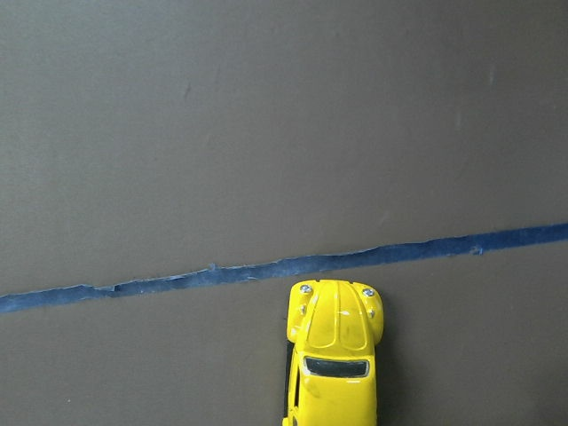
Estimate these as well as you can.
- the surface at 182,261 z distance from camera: 0.225 m
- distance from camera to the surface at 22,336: 0.223 m
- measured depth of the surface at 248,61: 0.235 m
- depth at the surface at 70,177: 0.231 m
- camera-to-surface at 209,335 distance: 0.221 m
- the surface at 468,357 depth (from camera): 0.218 m
